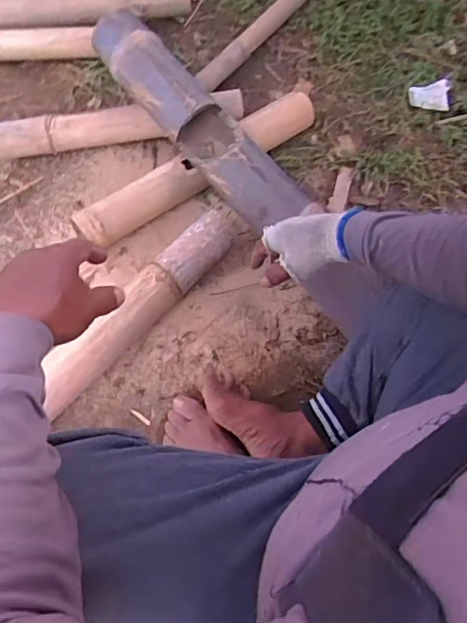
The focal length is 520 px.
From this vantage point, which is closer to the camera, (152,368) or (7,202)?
(152,368)

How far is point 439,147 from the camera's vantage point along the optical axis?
3.376ft

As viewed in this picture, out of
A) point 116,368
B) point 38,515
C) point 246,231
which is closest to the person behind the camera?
point 38,515

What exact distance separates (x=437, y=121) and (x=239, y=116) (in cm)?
41.6

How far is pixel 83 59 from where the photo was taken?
107.2 centimetres

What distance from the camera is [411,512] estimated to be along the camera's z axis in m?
0.21

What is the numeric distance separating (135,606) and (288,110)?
0.88 meters

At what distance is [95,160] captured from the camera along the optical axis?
0.99 m

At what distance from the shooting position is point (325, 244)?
0.60 meters

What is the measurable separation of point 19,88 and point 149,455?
92.5 cm

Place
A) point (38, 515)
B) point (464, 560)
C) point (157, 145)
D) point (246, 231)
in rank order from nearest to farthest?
point (464, 560)
point (38, 515)
point (246, 231)
point (157, 145)

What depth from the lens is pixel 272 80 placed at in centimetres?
111.7

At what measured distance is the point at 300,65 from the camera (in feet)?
3.71

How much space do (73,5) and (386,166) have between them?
708 millimetres

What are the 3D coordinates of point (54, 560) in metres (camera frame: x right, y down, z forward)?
(-0.104, 0.144, 0.299)

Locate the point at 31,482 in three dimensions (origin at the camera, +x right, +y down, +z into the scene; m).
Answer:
(-0.120, 0.102, 0.306)

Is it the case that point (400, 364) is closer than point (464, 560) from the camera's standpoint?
No

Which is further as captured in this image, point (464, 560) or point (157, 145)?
point (157, 145)

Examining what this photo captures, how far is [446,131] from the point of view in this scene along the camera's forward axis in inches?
41.44

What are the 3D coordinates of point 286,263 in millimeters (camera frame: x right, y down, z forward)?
(63, -57, 632)

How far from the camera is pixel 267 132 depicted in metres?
0.98

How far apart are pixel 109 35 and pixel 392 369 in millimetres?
726

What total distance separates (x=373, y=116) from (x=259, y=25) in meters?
0.30
